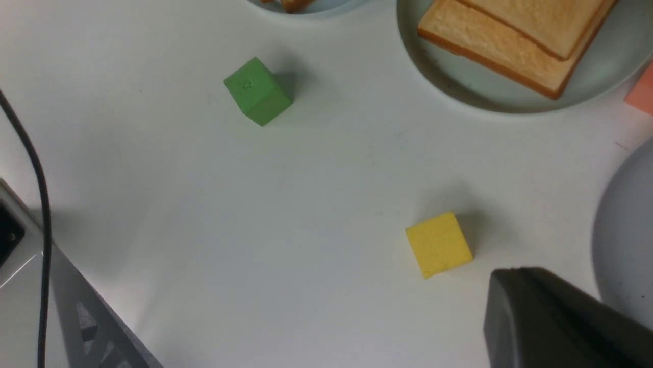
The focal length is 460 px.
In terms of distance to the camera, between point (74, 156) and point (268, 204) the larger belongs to point (74, 156).
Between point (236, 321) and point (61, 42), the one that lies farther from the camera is point (61, 42).
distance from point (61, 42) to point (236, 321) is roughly 0.36 meters
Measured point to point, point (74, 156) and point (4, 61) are 0.17 meters apart.
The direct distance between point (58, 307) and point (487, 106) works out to 0.42 meters.
